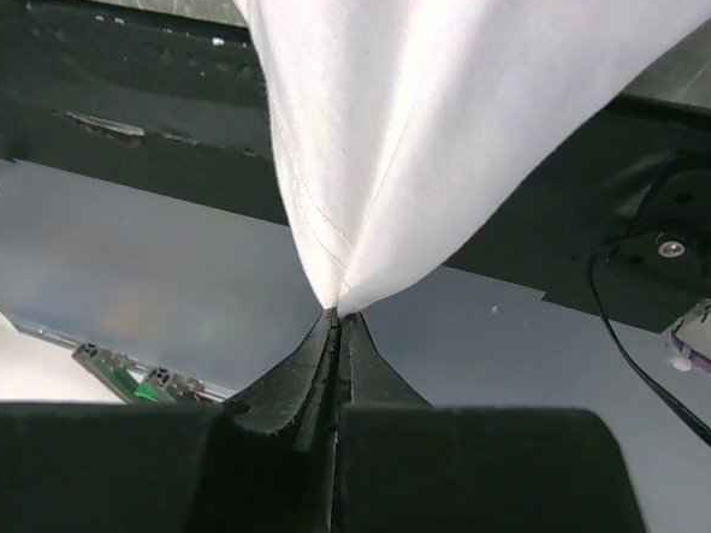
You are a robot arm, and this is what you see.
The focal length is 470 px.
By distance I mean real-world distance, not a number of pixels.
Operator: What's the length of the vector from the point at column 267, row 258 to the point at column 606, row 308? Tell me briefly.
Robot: Roughly 21.9 centimeters in a straight line.
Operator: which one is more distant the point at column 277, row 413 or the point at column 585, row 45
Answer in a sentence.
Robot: The farther one is the point at column 585, row 45.
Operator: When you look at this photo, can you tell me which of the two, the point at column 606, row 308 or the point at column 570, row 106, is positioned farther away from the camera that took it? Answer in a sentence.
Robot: The point at column 606, row 308 is more distant.
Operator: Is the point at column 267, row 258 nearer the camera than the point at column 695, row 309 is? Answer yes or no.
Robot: No.
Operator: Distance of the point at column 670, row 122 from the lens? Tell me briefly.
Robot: 17.3 centimeters, roughly.
